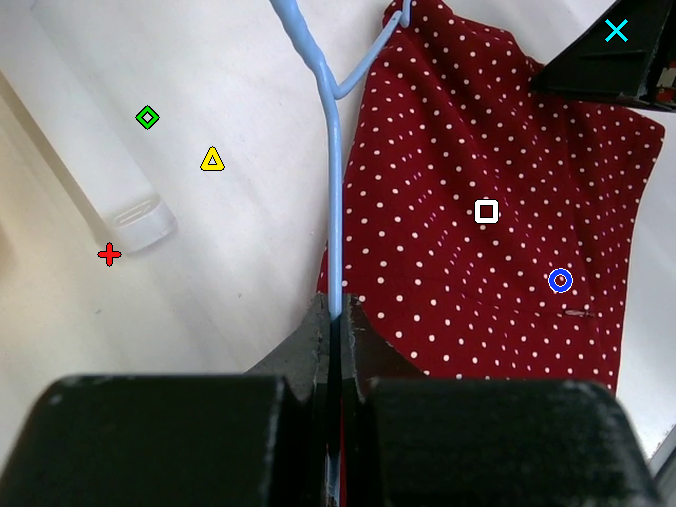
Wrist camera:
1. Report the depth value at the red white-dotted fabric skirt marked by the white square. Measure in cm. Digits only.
25.1
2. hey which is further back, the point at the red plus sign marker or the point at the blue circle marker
point at the blue circle marker
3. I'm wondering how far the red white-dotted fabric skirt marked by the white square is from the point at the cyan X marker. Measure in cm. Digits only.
12.5
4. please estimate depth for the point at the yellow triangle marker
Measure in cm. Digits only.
23.5
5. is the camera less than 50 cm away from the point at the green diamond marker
Yes.
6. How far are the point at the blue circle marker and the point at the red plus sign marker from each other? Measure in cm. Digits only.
26.0
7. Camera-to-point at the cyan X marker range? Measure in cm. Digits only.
23.4
